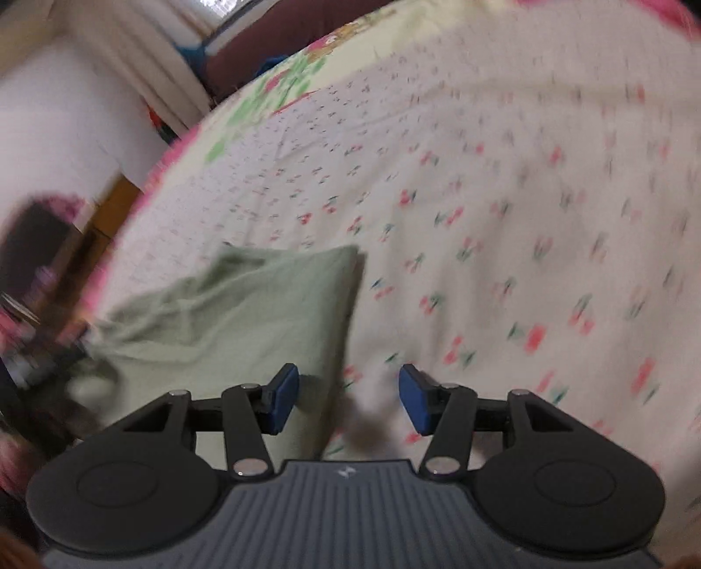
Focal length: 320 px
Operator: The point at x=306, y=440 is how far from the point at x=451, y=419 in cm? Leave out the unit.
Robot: 8.9
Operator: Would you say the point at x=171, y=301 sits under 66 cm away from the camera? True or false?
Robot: true
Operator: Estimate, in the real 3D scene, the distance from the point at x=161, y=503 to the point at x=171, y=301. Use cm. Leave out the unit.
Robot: 29.0
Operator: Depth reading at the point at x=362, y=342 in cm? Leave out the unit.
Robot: 18.5
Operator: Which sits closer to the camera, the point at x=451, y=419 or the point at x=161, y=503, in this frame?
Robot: point at x=161, y=503
